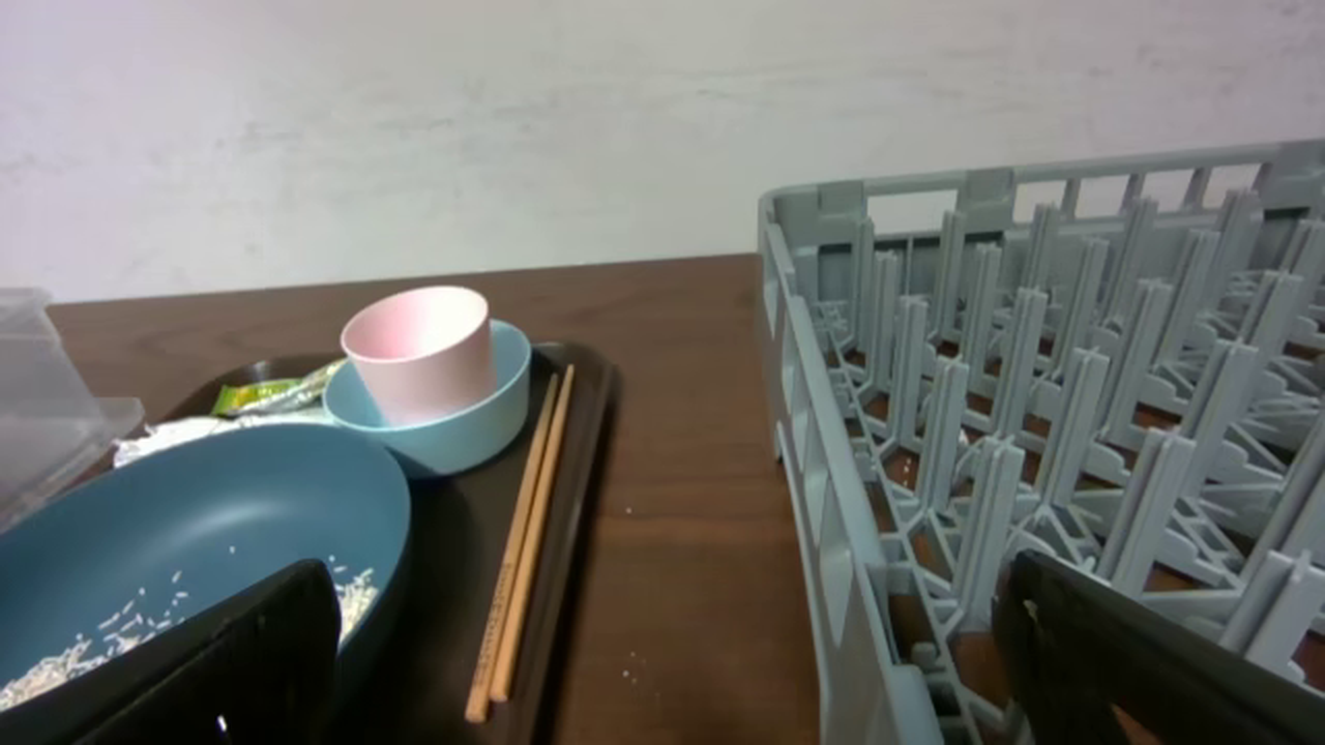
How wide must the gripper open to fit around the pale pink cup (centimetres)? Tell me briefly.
Probably around 6.7 centimetres.
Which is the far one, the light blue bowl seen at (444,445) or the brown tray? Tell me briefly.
the light blue bowl
